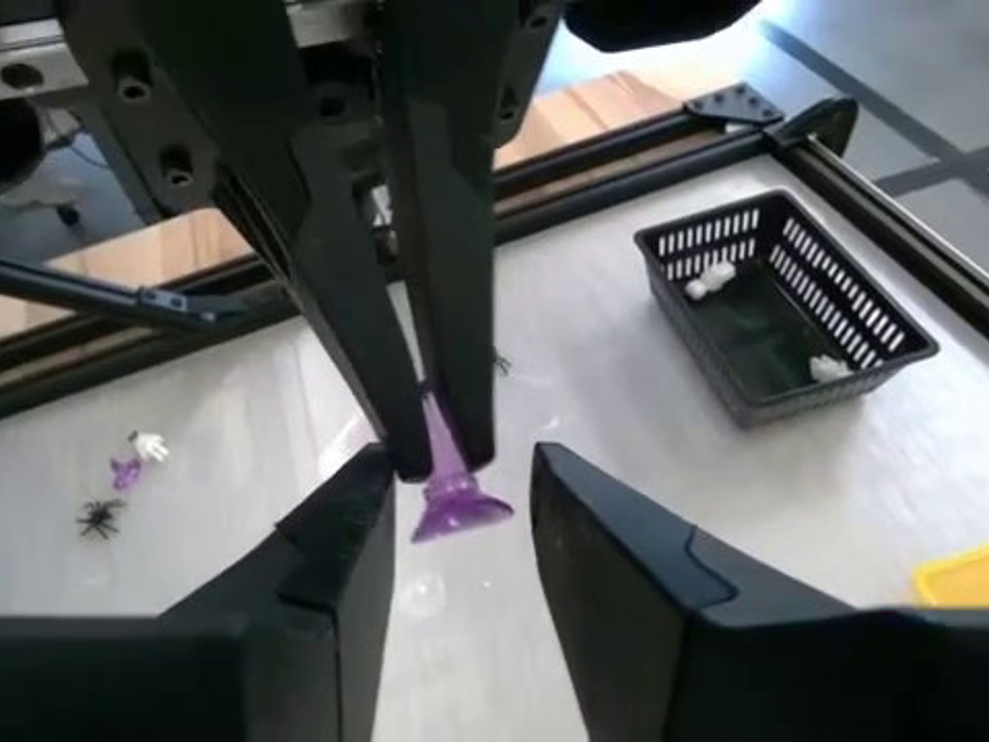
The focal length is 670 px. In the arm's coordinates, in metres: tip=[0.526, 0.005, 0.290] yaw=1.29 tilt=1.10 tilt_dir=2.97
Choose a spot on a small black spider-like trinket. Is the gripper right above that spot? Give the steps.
Small black spider-like trinket: at (99, 512)
Going straight down, the gripper lands at: (476, 483)
Gap right in the image ≈ -0.289 m
Gap up in the image ≈ 0.174 m (as if seen from straight overhead; perspective puts the point's pixel below the landing spot)
Image right, in the arm's axes = (cos(yaw), sin(yaw)) = (cos(1.29), sin(1.29)) = (0.277, 0.961)
Image up, in the arm's axes = (-sin(yaw), cos(yaw)) = (-0.961, 0.277)
Move = gap right * image right + gap up * image up = -0.289 * (0.277, 0.961) + 0.174 * (-0.961, 0.277) = (-0.247, -0.230) m
Target = tip + move = (0.526, 0.005) + (-0.247, -0.230) = (0.279, -0.225) m
Length of the move = sqrt((-0.247)^2 + (-0.230)^2) = 0.338 m
Lined up (within 0.02 m)? 0.338 >= 0.02, so no
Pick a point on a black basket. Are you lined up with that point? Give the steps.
Black basket: at (800, 308)
Going straight down, the gripper lands at: (476, 483)
Gap right in the image ≈ 0.203 m
Gap up in the image ≈ 0.276 m
Image right, in the arm's axes = (cos(yaw), sin(yaw)) = (cos(1.29), sin(1.29)) = (0.277, 0.961)
Image up, in the arm's axes = (-sin(yaw), cos(yaw)) = (-0.961, 0.277)
Move = gap right * image right + gap up * image up = 0.203 * (0.277, 0.961) + 0.276 * (-0.961, 0.277) = (-0.209, 0.272) m
Target = tip + move = (0.526, 0.005) + (-0.209, 0.272) = (0.317, 0.277) m
Length of the move = sqrt((-0.209)^2 + 0.272^2) = 0.343 m
Lined up (within 0.02 m)? 0.343 >= 0.02, so no
